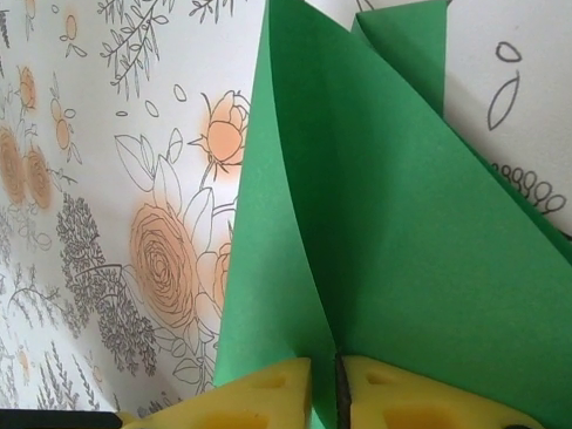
How much is the distance from pixel (131, 399) to pixel (513, 306), in inches?

Around 6.4 inches.

What's the z-distance of the floral-patterned tabletop at (86, 156) from the camera, in inches?

Around 6.7 inches.

Please tell me the depth of pixel (513, 306) as seen from the camera. (in inches)

Around 2.5 inches.

how far apart pixel (96, 95) and the floral-patterned tabletop at (86, 156)
(in inches)

Around 1.0 inches.

the camera and pixel (131, 399) less than 5 inches apart? Reply YES or NO.

NO.

